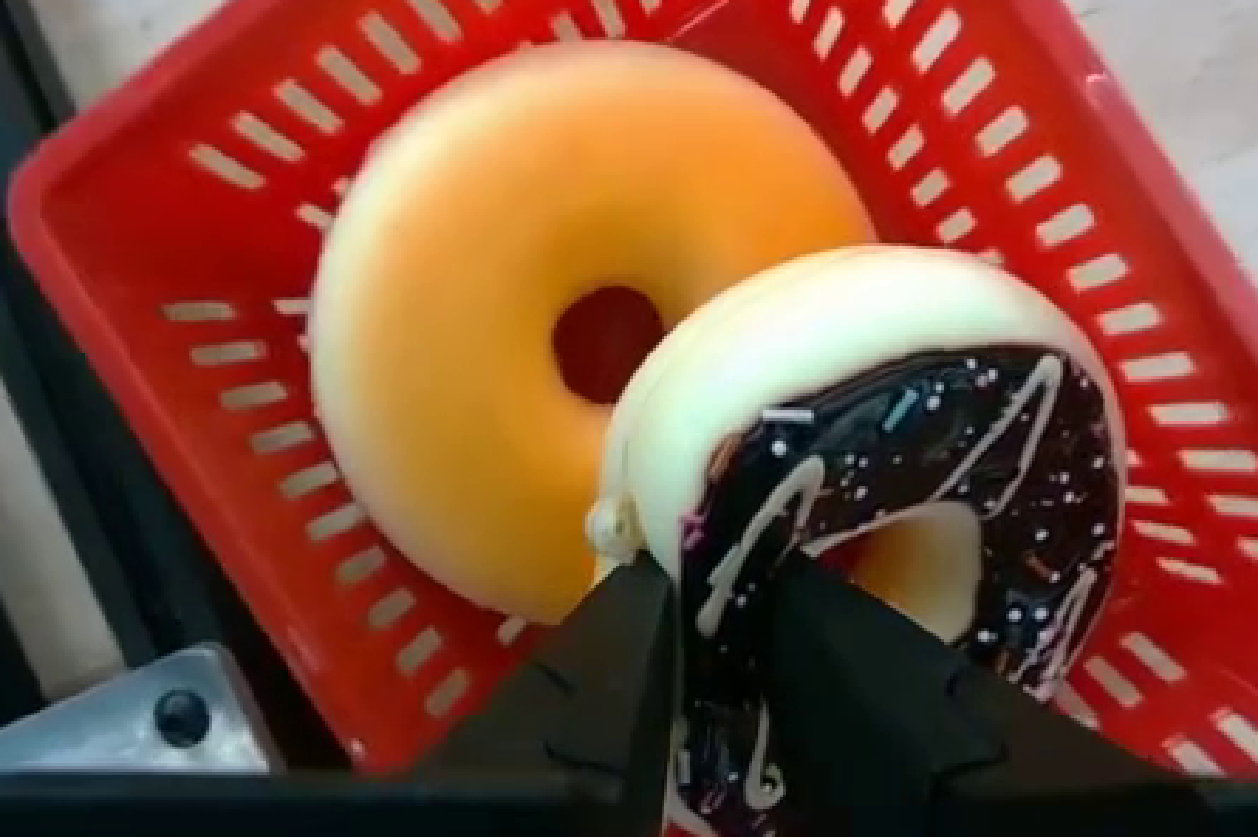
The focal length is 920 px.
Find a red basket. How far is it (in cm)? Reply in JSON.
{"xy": [227, 131], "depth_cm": 11.9}
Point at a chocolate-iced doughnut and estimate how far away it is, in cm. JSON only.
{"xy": [812, 422], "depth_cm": 8.9}
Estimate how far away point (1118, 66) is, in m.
0.152
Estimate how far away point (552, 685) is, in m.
0.070
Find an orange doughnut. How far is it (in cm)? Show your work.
Pixel: (600, 168)
Edge pixels: (367, 510), (725, 68)
Apparent span = √((725 - 367)² + (510 - 68)²) = 569 px
Real span ≈ 7.4 cm
Distance = focal length · real span / apparent span = 920 · 7.4 / 569 = 12.0 cm
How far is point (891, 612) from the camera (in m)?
0.085
